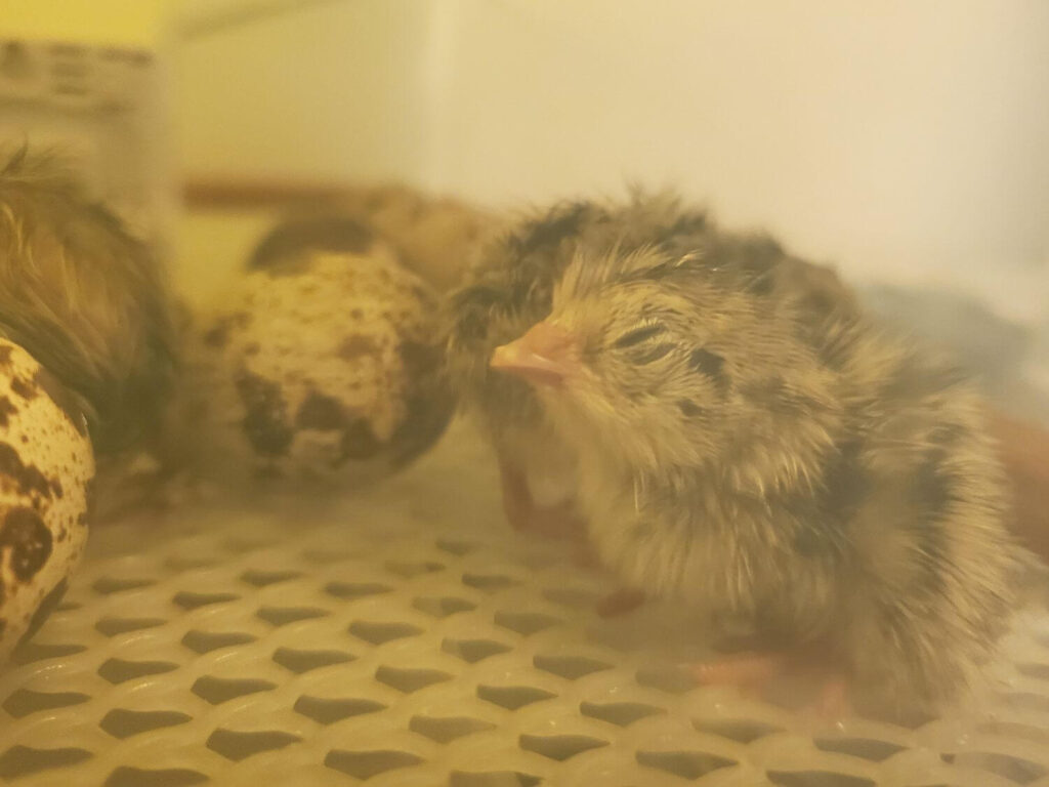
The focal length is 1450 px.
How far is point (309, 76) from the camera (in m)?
0.19
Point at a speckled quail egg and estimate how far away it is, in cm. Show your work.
Pixel: (319, 366)
Endpoints: (202, 436), (434, 299)
Size in the image = sqrt((434 - 202)^2 + (436 - 299)^2) = 269 px
Real size ≈ 2.7 cm
Depth = focal length * real size / size in the image = 1450 * 2.7 / 269 = 14.6 cm
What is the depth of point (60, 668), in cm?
12.5
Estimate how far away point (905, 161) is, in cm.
15.3
